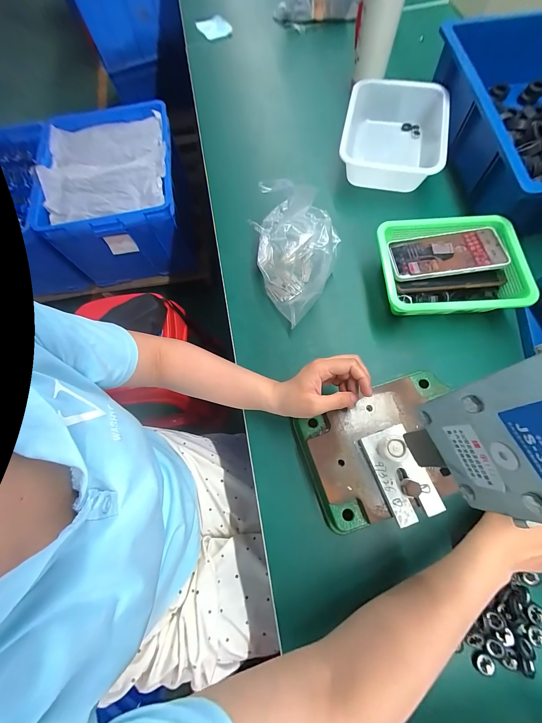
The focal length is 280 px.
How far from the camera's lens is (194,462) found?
522 mm

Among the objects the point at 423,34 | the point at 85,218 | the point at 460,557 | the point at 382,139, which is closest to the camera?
the point at 460,557

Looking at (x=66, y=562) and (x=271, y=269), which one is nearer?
(x=66, y=562)

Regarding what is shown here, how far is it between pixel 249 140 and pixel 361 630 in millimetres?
1460

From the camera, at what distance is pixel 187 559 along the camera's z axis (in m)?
0.43

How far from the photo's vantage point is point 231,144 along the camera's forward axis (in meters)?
1.20

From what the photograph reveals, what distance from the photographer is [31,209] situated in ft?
3.40

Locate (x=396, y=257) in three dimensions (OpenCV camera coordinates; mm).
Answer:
(200, -165, 449)

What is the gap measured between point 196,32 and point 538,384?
1.21m

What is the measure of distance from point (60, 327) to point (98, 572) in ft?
0.70

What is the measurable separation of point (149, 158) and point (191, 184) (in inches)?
18.13

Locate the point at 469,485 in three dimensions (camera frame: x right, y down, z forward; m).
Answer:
(0.134, 0.084, 0.191)

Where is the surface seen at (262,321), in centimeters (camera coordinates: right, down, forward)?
(-1.4, -6.8, 48.5)

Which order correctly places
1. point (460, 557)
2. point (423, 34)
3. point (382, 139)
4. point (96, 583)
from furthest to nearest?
point (423, 34) → point (382, 139) → point (460, 557) → point (96, 583)

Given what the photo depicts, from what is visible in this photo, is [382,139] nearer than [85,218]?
Yes

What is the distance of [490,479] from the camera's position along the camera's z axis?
0.554 feet

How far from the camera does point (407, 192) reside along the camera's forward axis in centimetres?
55.6

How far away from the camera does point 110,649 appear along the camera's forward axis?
0.21 meters

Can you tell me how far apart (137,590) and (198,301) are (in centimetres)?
117.9

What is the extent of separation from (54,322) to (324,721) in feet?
1.30

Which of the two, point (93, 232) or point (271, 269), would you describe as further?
point (93, 232)

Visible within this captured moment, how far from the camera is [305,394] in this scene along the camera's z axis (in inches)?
13.35

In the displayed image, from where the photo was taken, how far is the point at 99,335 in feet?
1.07
